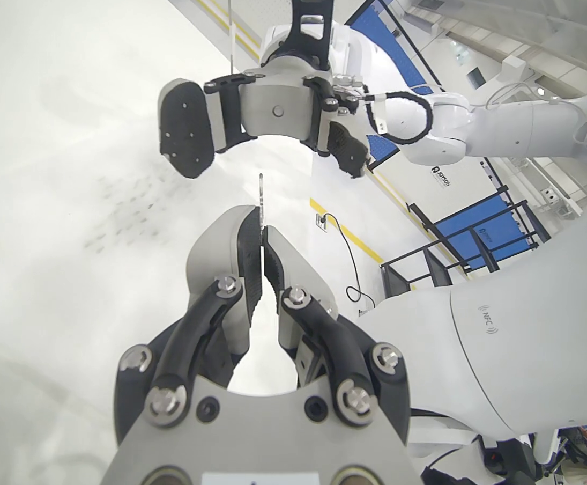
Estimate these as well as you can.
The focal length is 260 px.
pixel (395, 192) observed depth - 444.2 centimetres.
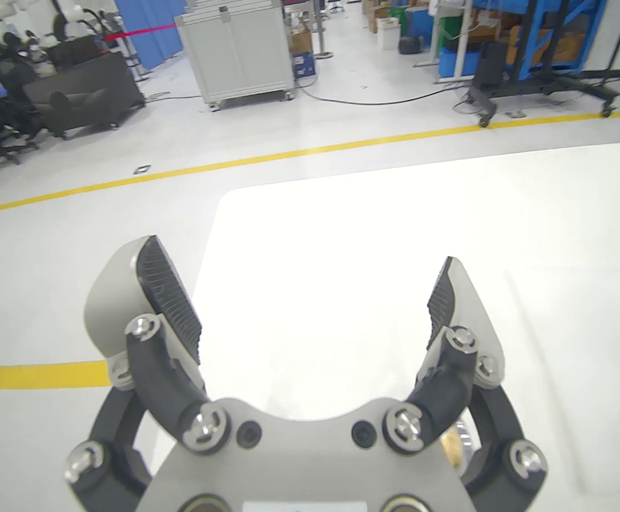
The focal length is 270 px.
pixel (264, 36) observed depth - 229.2 centimetres.
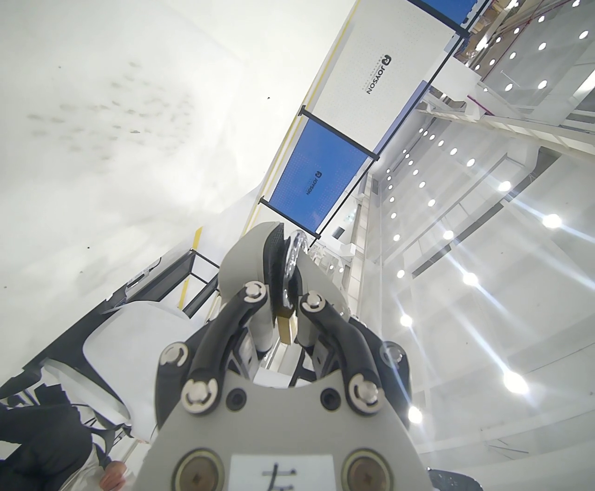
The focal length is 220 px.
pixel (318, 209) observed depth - 390.5 centimetres.
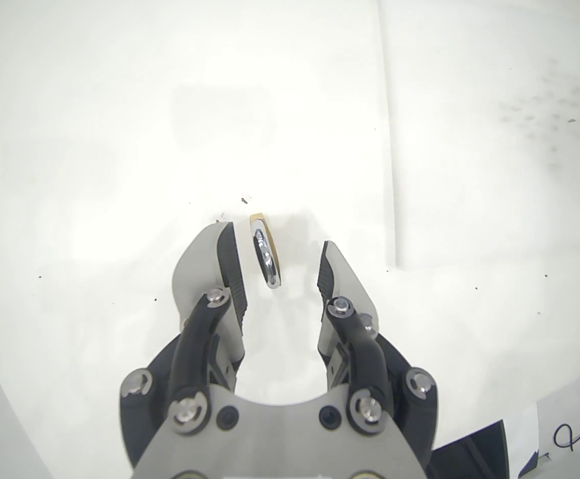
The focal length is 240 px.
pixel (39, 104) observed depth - 15.5 centimetres.
